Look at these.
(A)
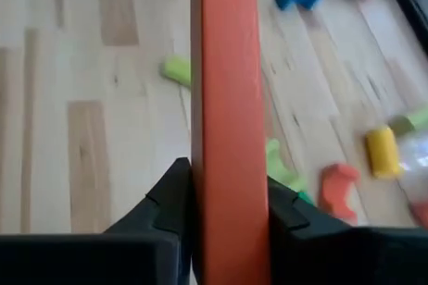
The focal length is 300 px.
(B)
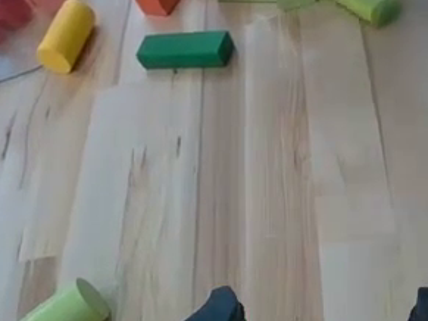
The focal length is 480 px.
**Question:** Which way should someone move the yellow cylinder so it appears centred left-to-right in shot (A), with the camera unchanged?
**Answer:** Left

